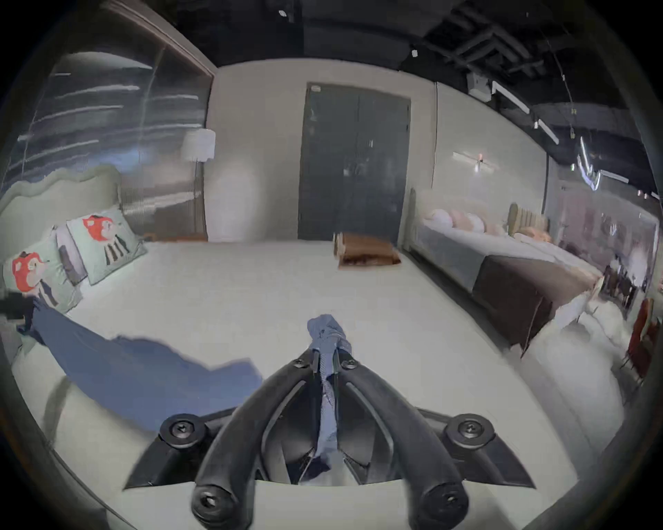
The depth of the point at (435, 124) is 2.14 meters.
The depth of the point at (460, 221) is 2.15 meters.
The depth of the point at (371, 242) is 0.90 meters.
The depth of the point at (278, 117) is 2.00 meters.
